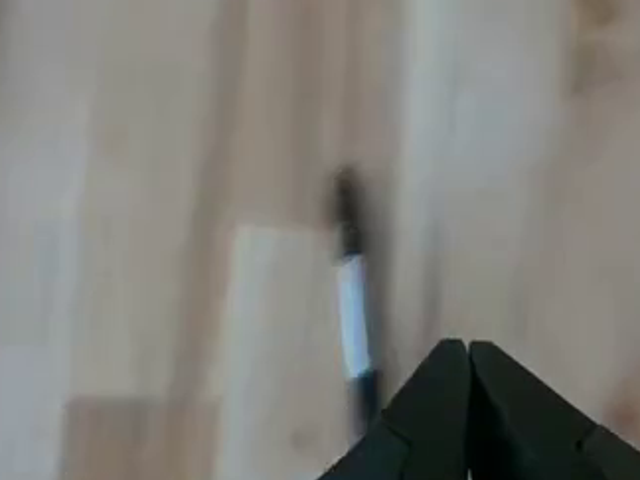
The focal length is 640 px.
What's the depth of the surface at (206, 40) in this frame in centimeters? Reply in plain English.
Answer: From the lens, the surface at (206, 40) is about 18.4 centimetres away.
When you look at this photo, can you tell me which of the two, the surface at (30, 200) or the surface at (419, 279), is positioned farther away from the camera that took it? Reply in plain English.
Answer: Of the surface at (30, 200) and the surface at (419, 279), the one with the larger depth is the surface at (30, 200).
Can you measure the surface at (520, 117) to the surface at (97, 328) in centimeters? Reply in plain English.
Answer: Measured point to point, the surface at (520, 117) and the surface at (97, 328) are 12.7 centimetres apart.
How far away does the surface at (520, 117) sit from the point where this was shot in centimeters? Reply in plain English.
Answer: Measured from the camera, the surface at (520, 117) is 16.3 centimetres away.
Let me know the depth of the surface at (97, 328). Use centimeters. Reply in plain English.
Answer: Measured from the camera, the surface at (97, 328) is 18.3 centimetres away.
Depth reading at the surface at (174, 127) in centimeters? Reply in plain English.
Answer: The distance between the lens and the surface at (174, 127) is 18.4 centimetres.
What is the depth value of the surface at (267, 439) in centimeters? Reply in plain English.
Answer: The surface at (267, 439) has a depth from the camera of 17.0 centimetres.
